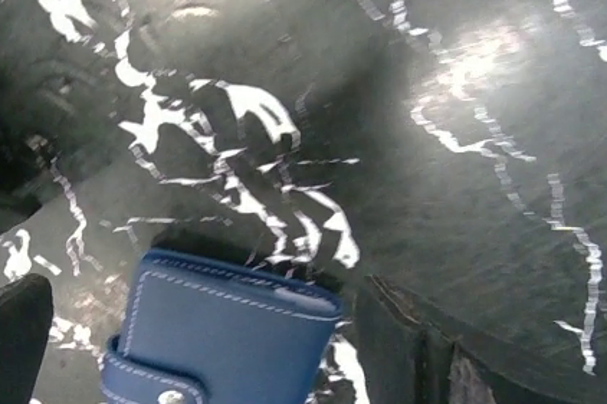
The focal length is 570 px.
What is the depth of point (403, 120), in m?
0.18
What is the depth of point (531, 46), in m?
0.17
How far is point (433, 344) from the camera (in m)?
0.10
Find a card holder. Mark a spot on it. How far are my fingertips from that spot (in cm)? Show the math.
Where the fingertips would meet: pixel (201, 284), depth ≈ 14.9 cm
Card holder: pixel (213, 358), depth ≈ 20.6 cm
Ahead = object depth − fingertip depth = 20.6 − 14.9 = 5.7 cm
Right of the fingertips ≈ 0.1 cm
Down from the fingertips ≈ 3.3 cm
Distance = √(ahead² + right² + down²) = √(5.7² + 0.1² + 3.3²) = 6.6 cm
